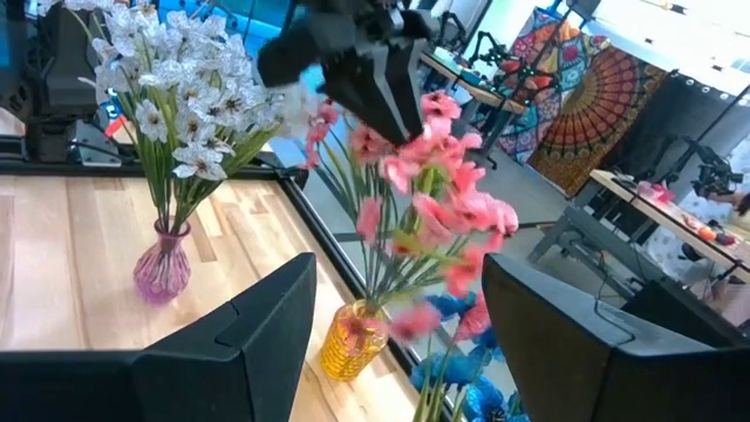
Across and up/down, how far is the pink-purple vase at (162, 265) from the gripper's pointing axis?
Left: 25.4 cm, down: 15.9 cm.
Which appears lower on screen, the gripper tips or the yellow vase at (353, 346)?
The yellow vase at (353, 346).
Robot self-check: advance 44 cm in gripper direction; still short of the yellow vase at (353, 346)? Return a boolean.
false
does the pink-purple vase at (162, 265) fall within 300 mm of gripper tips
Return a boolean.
false
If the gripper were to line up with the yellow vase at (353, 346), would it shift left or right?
Left.
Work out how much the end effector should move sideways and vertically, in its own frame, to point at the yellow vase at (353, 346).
Left: 3.6 cm, down: 26.2 cm.
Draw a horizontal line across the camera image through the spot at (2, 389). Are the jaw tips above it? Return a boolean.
True.
